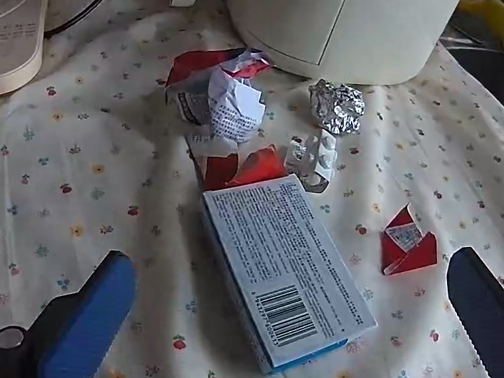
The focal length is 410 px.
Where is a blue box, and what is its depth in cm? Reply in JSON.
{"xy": [287, 274], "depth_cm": 20.1}
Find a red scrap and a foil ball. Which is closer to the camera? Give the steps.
Red scrap: pixel (250, 168), depth ≈ 23.3 cm
Foil ball: pixel (338, 108), depth ≈ 30.6 cm
Compare the depths: 23.3 < 30.6
Closer to the camera: red scrap
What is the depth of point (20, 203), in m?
0.20
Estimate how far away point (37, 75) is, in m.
0.26
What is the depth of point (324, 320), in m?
0.19
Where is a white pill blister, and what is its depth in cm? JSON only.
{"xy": [314, 155], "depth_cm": 26.8}
